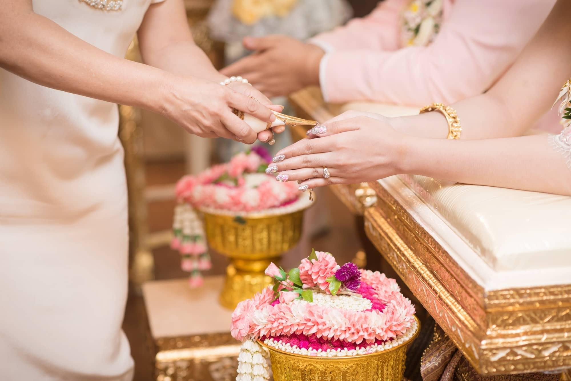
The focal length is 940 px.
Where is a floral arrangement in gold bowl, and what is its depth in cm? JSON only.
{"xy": [237, 221], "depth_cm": 163.7}
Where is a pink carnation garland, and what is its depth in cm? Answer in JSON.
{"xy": [325, 316], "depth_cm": 113.5}
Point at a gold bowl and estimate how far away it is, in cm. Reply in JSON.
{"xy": [251, 247], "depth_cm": 167.0}
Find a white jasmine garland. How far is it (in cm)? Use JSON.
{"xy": [343, 350], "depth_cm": 113.0}
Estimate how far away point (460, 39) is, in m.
1.51
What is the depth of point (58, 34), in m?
1.14
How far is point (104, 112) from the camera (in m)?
1.35
